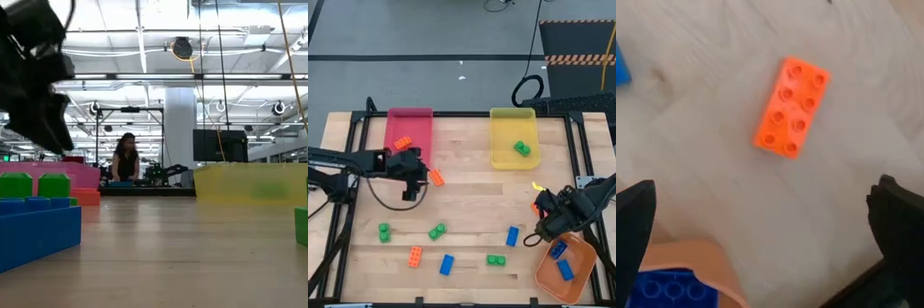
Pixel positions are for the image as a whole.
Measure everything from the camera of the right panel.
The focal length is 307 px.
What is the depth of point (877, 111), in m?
0.223
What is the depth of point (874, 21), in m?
0.214
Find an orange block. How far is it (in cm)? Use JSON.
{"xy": [791, 107], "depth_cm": 20.2}
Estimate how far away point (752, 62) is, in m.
0.213
